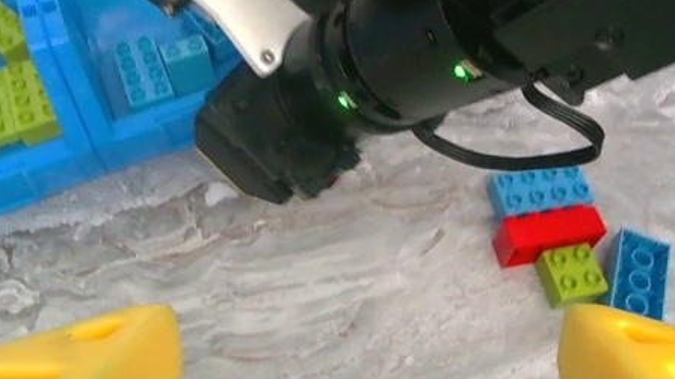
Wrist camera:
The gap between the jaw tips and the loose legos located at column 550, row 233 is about 29.9 cm.
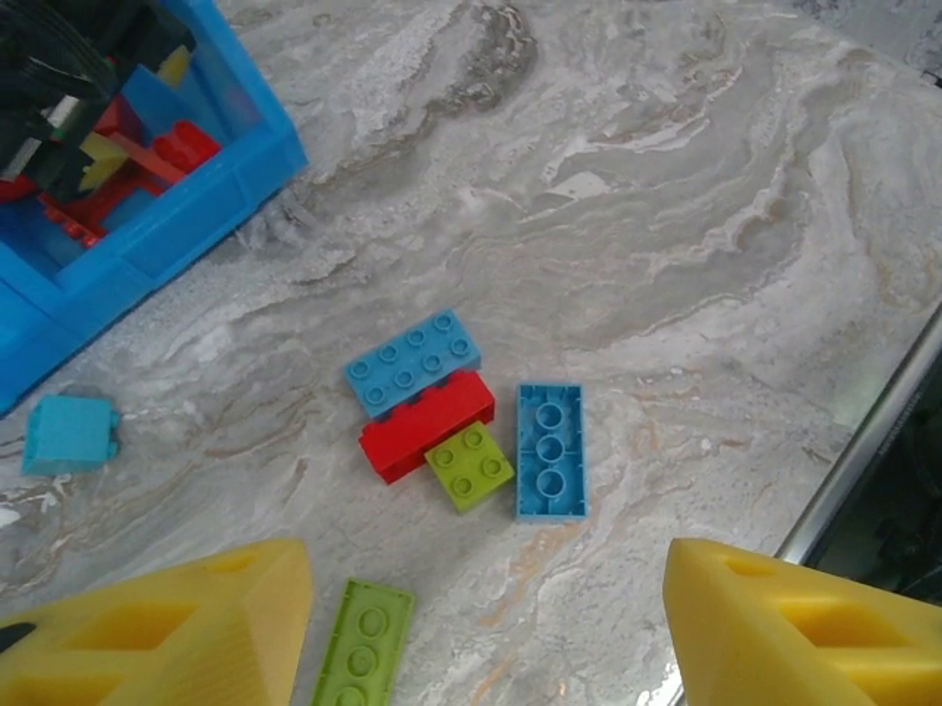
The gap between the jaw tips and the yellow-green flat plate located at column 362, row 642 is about 18.8 cm.
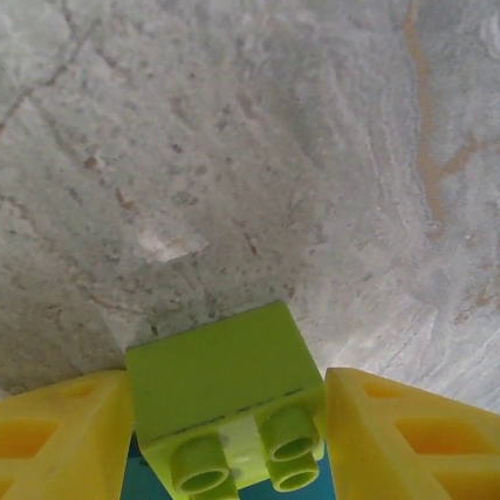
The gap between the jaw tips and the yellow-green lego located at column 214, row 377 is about 1.6 cm.
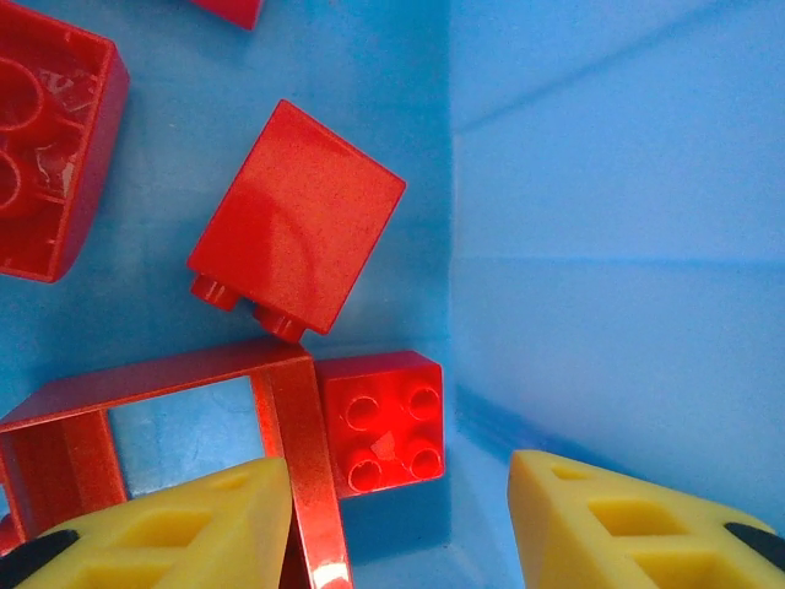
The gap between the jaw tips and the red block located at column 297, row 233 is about 5.2 cm.
